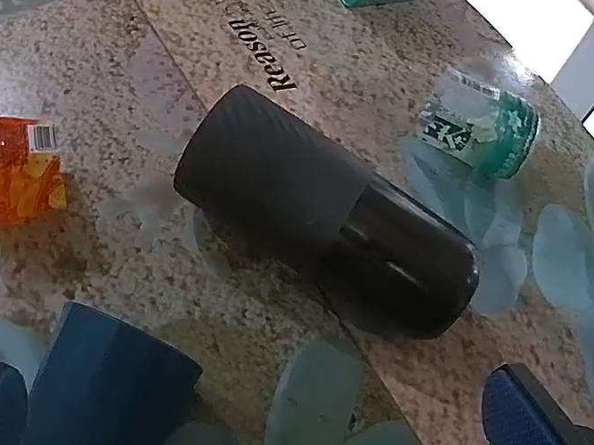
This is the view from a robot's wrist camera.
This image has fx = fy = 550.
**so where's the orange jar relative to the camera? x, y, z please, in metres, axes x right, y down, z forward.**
(-0.139, -0.022, 0.282)

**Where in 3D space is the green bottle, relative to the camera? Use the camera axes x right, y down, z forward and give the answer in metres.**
(0.152, -0.052, 0.360)

